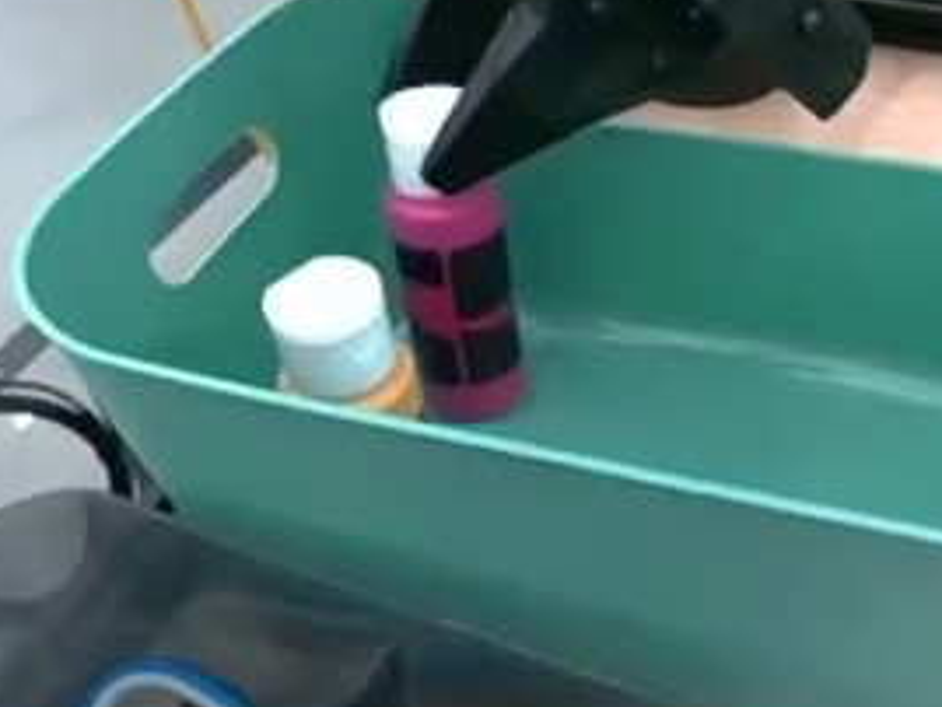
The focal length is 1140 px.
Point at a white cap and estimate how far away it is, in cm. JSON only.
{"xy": [323, 306], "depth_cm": 25.7}
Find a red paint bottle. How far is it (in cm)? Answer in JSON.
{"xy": [446, 225], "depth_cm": 31.7}
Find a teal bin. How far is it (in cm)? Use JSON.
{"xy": [877, 449], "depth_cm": 35.5}
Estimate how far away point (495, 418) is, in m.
0.371
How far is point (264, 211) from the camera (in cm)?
32.4
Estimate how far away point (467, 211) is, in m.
0.317
